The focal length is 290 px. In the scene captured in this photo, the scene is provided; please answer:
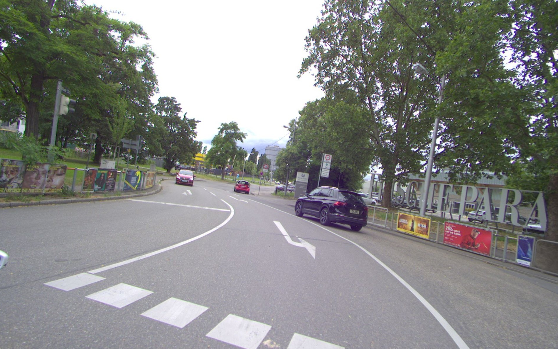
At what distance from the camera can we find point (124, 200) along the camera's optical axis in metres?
11.6

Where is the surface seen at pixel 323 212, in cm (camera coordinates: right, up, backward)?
(191, -157, -1231)

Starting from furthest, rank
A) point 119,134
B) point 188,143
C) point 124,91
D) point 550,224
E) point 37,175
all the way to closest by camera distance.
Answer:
point 188,143 → point 124,91 → point 119,134 → point 550,224 → point 37,175

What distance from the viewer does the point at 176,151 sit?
4446cm

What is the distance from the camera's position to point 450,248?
11.5 metres

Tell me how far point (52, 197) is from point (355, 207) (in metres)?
10.4

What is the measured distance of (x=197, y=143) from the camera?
1867 inches

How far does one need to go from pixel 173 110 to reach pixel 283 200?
2957 centimetres

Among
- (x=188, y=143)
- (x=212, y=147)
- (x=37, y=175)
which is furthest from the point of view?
(x=212, y=147)

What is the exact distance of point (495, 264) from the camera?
956cm

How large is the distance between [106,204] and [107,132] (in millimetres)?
21049

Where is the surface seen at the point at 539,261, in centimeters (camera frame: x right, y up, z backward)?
(809, -260, -889)

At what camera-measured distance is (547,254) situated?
8.70 m

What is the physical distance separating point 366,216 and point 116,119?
23811 mm

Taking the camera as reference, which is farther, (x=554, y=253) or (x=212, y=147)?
(x=212, y=147)

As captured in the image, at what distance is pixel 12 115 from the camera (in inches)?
851

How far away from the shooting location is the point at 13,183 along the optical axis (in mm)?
7603

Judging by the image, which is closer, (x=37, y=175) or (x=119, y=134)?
(x=37, y=175)

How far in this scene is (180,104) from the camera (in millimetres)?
47559

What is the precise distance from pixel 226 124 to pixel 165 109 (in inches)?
731

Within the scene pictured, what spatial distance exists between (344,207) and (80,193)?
32.3ft

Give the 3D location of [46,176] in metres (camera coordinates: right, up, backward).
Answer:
(-6.94, -0.05, -8.67)

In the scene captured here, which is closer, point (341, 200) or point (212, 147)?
point (341, 200)
